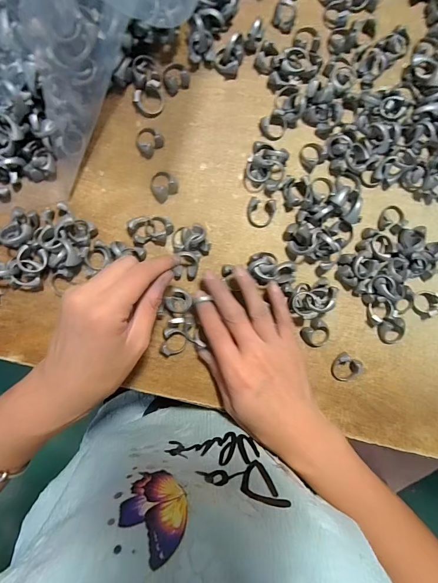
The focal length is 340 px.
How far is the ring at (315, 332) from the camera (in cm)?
30.9
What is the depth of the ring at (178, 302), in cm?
29.9
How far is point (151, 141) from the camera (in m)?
0.291
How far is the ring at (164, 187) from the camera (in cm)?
29.8
